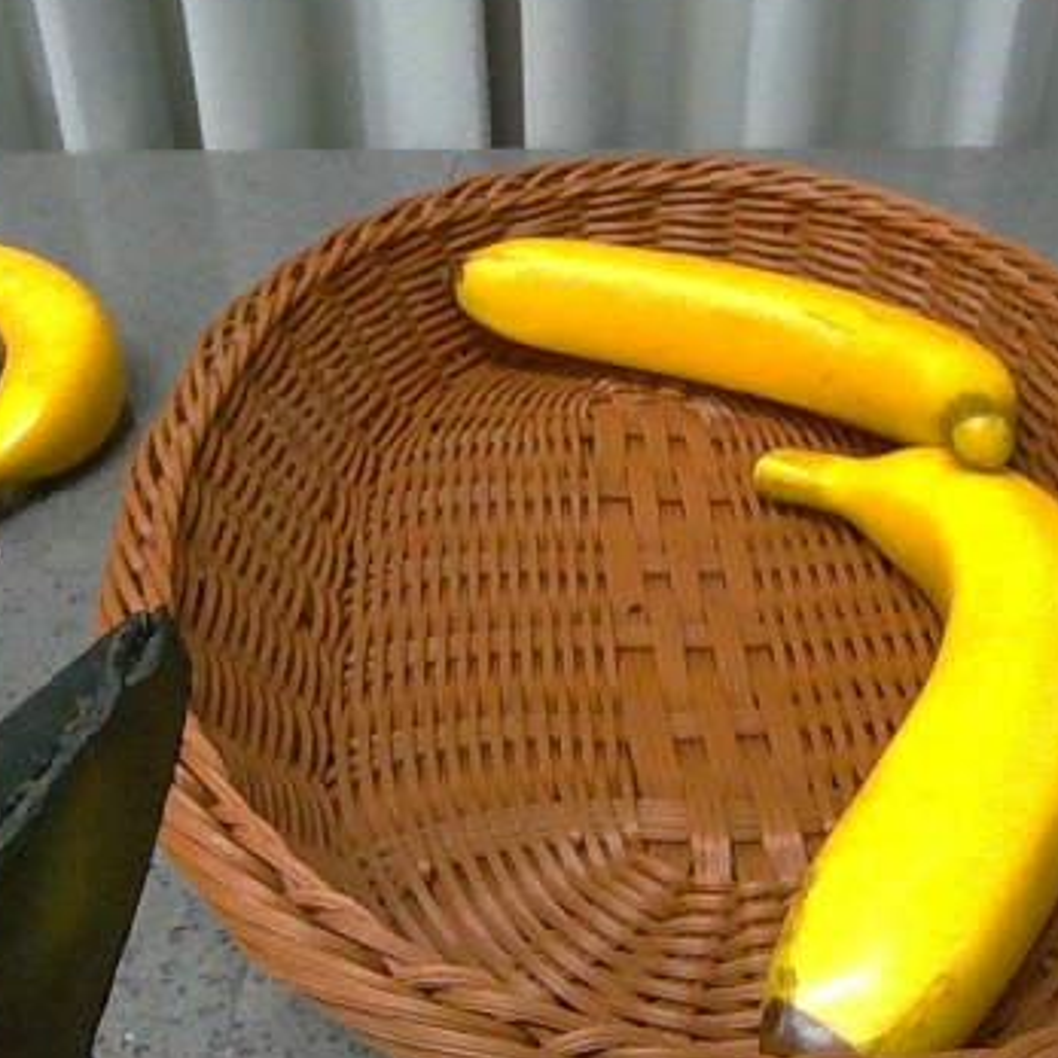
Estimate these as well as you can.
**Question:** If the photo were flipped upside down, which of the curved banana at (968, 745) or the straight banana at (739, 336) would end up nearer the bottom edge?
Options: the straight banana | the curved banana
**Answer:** the straight banana

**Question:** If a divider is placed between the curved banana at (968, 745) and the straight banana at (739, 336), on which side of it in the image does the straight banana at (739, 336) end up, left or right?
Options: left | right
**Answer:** left

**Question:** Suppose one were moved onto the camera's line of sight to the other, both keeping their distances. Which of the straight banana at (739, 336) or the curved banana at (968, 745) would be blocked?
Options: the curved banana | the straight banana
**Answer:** the straight banana

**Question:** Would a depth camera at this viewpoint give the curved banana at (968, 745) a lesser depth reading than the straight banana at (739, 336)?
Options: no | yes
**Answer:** yes

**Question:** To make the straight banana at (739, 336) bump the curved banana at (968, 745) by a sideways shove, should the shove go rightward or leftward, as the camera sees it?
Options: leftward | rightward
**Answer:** rightward

